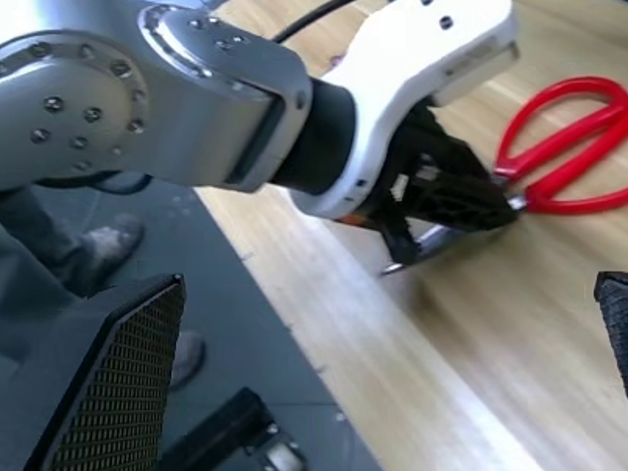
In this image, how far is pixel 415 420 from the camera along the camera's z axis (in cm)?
28.6

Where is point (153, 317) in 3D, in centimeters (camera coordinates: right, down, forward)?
(-2.2, 1.1, 8.5)

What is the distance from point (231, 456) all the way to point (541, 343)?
0.83 m

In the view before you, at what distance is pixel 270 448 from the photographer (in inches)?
37.07

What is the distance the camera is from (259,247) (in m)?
0.39

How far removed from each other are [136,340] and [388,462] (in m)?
0.23

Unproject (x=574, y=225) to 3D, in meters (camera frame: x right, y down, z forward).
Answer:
(0.134, -0.005, 0.311)

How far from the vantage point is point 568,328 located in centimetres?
28.1

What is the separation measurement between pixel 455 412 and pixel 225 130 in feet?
0.54

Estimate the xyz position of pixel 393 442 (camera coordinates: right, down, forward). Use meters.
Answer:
(0.037, 0.096, 0.284)

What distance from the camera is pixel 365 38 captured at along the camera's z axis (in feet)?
0.86

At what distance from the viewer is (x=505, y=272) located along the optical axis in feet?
1.02

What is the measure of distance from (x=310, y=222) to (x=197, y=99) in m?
0.18

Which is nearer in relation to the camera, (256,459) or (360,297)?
(360,297)

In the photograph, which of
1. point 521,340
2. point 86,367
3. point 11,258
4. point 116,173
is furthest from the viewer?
point 11,258

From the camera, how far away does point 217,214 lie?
0.42 metres

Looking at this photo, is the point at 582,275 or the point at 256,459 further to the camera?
the point at 256,459

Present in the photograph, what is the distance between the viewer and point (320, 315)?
1.110ft

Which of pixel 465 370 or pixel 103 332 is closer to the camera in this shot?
pixel 103 332

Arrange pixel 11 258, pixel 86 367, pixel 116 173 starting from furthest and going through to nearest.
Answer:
pixel 11 258 → pixel 116 173 → pixel 86 367

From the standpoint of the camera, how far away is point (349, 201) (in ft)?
0.87

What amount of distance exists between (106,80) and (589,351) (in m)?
0.23

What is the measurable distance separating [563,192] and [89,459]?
307 millimetres
